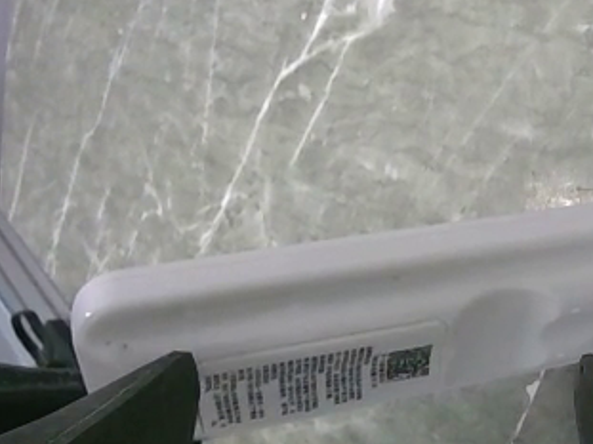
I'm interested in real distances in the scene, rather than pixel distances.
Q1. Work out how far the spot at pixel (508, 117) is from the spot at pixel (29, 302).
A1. 453 millimeters

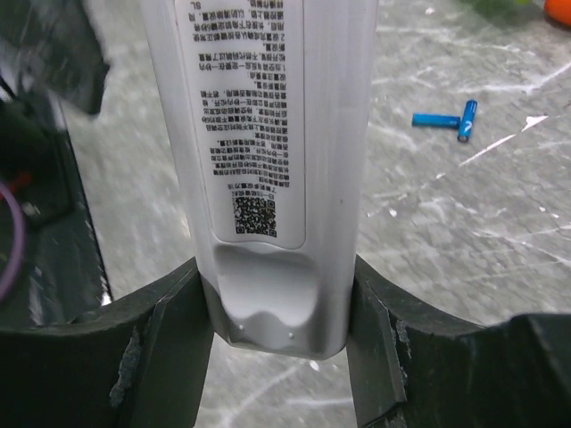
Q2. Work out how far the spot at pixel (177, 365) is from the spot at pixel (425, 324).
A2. 65 millimeters

